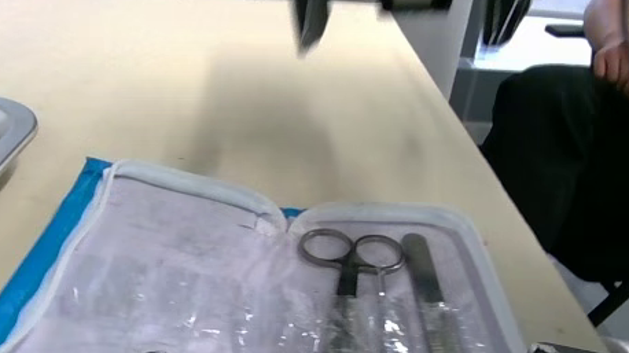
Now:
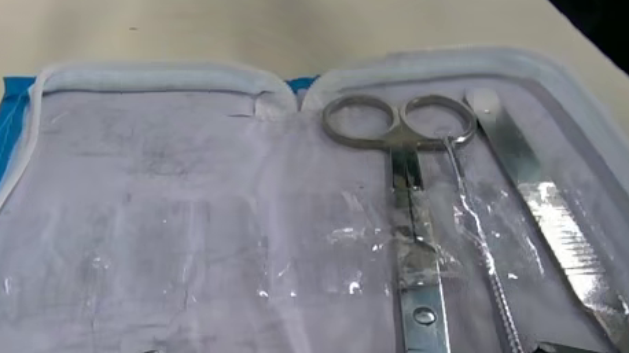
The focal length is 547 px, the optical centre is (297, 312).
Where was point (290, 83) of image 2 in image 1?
[284, 210]
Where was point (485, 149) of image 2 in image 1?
[407, 275]
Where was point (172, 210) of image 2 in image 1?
[189, 280]
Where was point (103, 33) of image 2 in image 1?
[158, 141]
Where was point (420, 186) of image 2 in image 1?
[354, 295]
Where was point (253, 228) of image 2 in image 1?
[240, 301]
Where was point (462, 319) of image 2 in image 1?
out of view
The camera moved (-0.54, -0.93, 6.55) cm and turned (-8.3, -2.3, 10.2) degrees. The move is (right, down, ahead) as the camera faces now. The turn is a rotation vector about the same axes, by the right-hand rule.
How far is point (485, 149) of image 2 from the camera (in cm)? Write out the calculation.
In image 1: (407, 275)
Lens distortion: small
Without the rotation = (407, 275) rotated by (8.3, 2.3, -10.2) degrees = (417, 172)
Disparity in x = 417 − 485 = -68 px
Pixels from centre = 417 − 297 = 120 px
Depth = (focal length × move right − pixels from centre × move ahead) / disparity = (547 × (-0.54) − 120 × 6.55) / (-68) = (-295.38 − 786) / (-68) = -1081.38 / (-68) = 15.9 cm
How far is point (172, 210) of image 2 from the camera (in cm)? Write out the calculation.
In image 1: (189, 280)
Lens distortion: small
Without the rotation = (189, 280) rotated by (8.3, 2.3, -10.2) degrees = (199, 218)
Disparity in x = 199 − 172 = 27 px
Pixels from centre = 199 − 297 = -98 px
Depth = (focal length × move right − pixels from centre × move ahead) / disparity = (547 × (-0.54) − (-98) × 6.55) / 27 = (-295.38 − (-641.9)) / 27 = 346.52 / 27 = 12.8 cm
